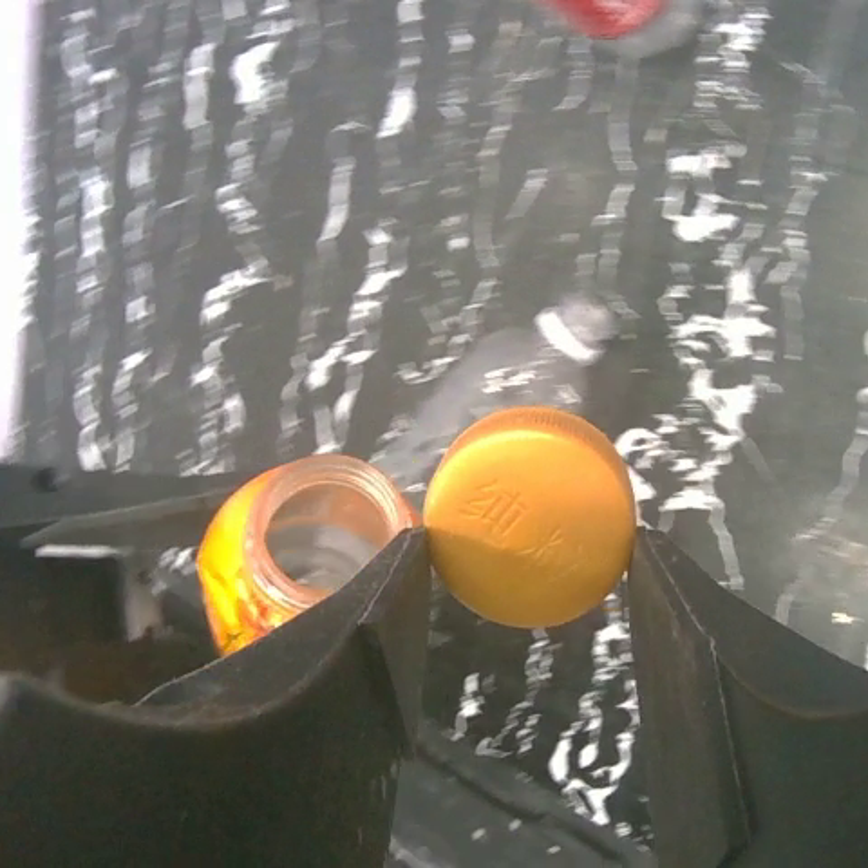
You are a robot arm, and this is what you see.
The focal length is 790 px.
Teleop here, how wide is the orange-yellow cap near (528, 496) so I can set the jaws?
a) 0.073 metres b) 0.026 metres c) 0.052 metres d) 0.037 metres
d
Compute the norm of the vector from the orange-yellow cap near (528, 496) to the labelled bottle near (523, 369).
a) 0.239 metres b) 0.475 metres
a
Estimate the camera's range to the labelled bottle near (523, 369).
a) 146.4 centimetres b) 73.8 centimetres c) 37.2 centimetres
c
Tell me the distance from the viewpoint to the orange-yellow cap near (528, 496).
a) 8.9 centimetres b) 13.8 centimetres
b
